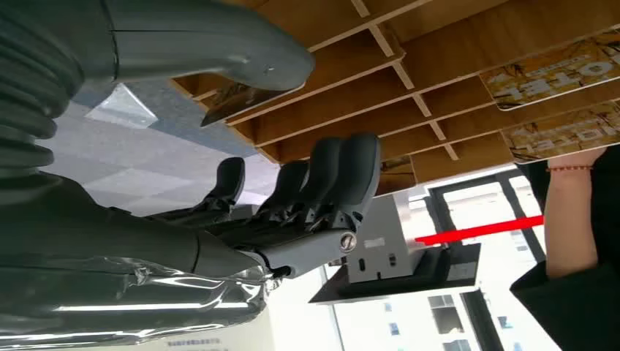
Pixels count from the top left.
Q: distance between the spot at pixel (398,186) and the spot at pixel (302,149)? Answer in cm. 8.2
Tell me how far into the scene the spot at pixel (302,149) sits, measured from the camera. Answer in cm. 26.7
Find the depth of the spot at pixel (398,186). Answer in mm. 257
